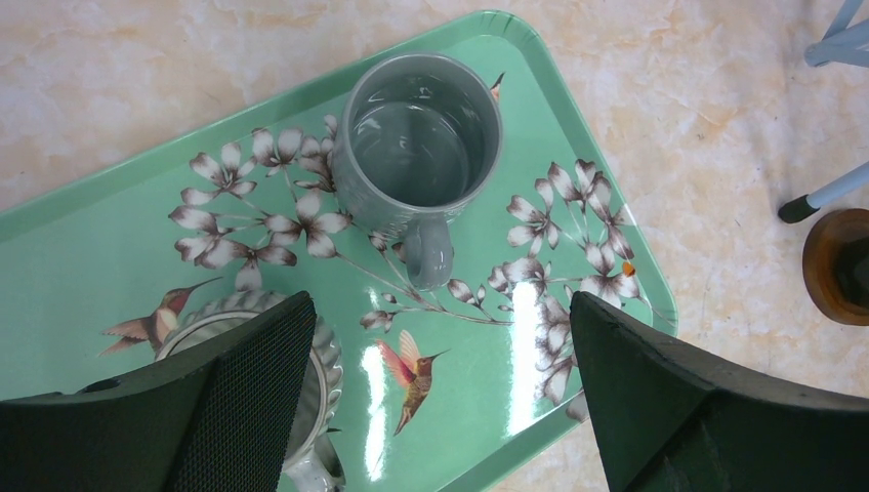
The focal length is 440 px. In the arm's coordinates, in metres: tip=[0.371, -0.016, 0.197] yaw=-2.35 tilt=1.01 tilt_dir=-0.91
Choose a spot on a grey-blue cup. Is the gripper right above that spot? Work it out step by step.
Grey-blue cup: at (417, 140)
Going straight down, the gripper lands at: (391, 303)
Offset right in the picture ≈ 0.015 m
Offset up in the picture ≈ 0.117 m
Picture right, in the arm's axes = (cos(yaw), sin(yaw)) = (cos(-2.35), sin(-2.35)) = (-0.703, -0.711)
Picture up, in the arm's axes = (-sin(yaw), cos(yaw)) = (0.711, -0.703)
Move = offset right * picture right + offset up * picture up = 0.015 * (-0.703, -0.711) + 0.117 * (0.711, -0.703) = (0.073, -0.093) m
Goal = tip + move = (0.371, -0.016) + (0.073, -0.093) = (0.444, -0.109) m
Distance to move = sqrt(0.073^2 + (-0.093)^2) = 0.118 m
Lined up (within 0.02 m)? 0.118 >= 0.02, so no
